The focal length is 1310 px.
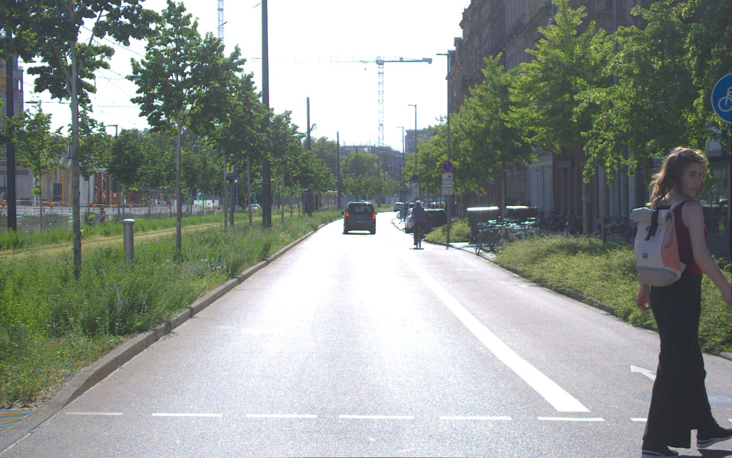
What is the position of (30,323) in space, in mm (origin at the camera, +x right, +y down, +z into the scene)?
(-3295, 972, 12919)

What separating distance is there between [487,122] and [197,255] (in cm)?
3009

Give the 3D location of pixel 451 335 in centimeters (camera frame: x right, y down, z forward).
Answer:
(108, 135, 1600)

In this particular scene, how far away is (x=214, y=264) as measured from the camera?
25.7 m

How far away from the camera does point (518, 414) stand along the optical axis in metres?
9.97

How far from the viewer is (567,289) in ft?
83.7

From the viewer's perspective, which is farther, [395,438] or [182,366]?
[182,366]

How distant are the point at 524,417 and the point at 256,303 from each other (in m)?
11.0

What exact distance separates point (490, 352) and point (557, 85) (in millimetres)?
23902

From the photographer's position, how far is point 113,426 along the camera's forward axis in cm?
918

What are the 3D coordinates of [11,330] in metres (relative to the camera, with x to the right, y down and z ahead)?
(-3.21, 0.96, 11.90)

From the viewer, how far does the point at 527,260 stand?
3297cm

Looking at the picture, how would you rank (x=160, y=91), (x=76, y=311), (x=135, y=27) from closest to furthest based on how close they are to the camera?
(x=76, y=311) < (x=135, y=27) < (x=160, y=91)

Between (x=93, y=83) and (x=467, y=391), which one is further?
(x=93, y=83)

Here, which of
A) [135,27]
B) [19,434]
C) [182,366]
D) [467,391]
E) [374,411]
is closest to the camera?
[19,434]

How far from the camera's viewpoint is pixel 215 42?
26.1m

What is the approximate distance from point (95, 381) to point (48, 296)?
4.94 meters

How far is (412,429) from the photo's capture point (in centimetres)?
913

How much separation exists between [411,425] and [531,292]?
52.2 ft

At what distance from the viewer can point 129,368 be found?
1221cm

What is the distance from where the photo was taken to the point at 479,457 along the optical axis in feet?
26.7

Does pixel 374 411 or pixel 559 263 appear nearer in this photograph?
pixel 374 411

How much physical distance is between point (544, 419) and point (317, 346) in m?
5.07
